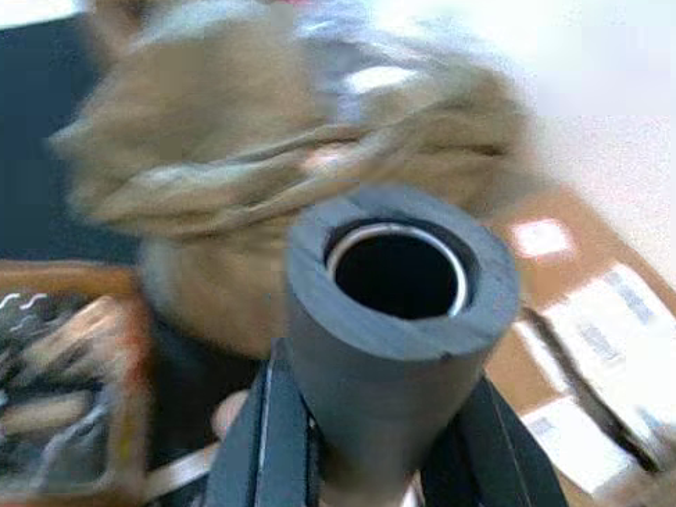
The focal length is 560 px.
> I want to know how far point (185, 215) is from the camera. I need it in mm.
~658 mm
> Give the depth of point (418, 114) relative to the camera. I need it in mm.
~658 mm
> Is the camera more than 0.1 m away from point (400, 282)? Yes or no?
no
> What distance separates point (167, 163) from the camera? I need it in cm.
~69.1 cm
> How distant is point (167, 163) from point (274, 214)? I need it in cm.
~15.8 cm
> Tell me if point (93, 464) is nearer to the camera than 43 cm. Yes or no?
no
